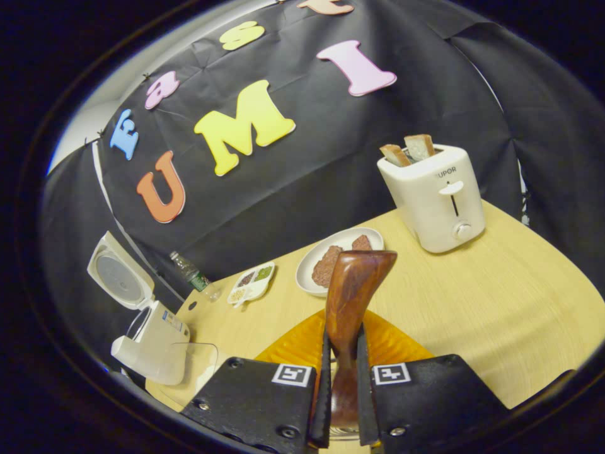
- What distance separates the toaster seen at x=434, y=195 from the camera?
(a) 121 mm (b) 235 mm (c) 459 mm
- b
- How much distance separates the camera from the divided snack dish seen at x=251, y=282?
(a) 946 mm (b) 337 mm (c) 565 mm (d) 201 mm
- c
- From where the camera stands, is the bottle seen at x=190, y=275 or the wooden spoon seen at x=349, y=296 closer?
(a) the bottle (b) the wooden spoon
- b
- Which has more distance from the camera: the point at x=262, y=255 or the point at x=279, y=353?
(a) the point at x=279, y=353 (b) the point at x=262, y=255
- b
- Along the viewing direction, how far away is the point at x=260, y=133?
(a) 422 mm (b) 270 mm (c) 662 mm
- c
- Now find how far the bottle seen at x=190, y=275 is from the divided snack dish seen at x=251, y=282.
(a) 236 mm (b) 439 mm (c) 819 mm
- a
